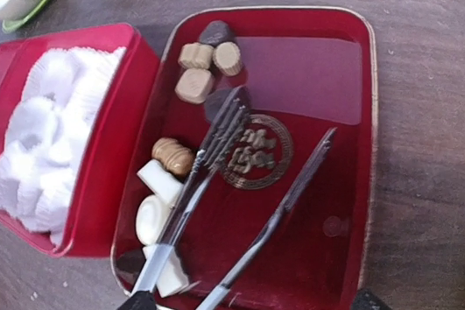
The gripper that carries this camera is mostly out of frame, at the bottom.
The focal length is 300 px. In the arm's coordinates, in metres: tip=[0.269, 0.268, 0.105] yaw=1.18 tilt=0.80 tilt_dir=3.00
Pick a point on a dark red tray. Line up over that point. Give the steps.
Dark red tray: pixel (340, 159)
Spot straight below the gripper: (286, 282)
Gap right in the image ≈ 0.040 m
Gap up in the image ≈ 0.079 m
Image right, in the arm's axes = (cos(yaw), sin(yaw)) = (cos(1.18), sin(1.18)) = (0.381, 0.925)
Image up, in the arm's axes = (-sin(yaw), cos(yaw)) = (-0.925, 0.381)
Move = gap right × image right + gap up × image up = 0.040 × (0.381, 0.925) + 0.079 × (-0.925, 0.381) = (-0.058, 0.067) m
Goal = tip + move = (0.269, 0.268) + (-0.058, 0.067) = (0.211, 0.335) m
Length of the move = √((-0.058)² + 0.067²) = 0.089 m
Lined up before moving (within 0.02 m)? 0.089 ≥ 0.02, so no
